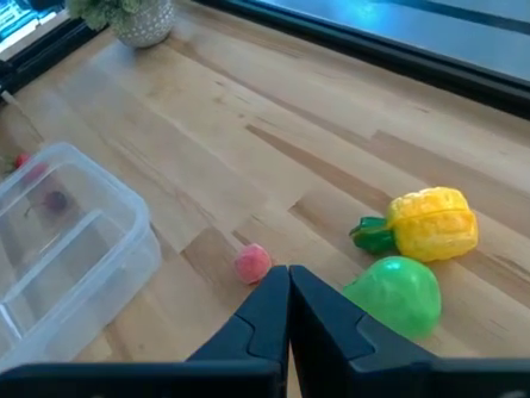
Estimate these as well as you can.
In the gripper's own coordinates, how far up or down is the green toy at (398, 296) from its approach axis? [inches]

down 2.4 in

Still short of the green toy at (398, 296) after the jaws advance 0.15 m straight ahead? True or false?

false

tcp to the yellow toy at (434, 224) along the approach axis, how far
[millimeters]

126 mm

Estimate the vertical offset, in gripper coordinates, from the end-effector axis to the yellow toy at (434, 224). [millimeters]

down 32 mm

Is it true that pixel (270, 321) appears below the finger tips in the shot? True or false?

true

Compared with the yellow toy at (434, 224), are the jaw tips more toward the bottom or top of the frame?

bottom

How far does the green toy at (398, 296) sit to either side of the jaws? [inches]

right 2.8 in

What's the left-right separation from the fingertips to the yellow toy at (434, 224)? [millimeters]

right 100 mm

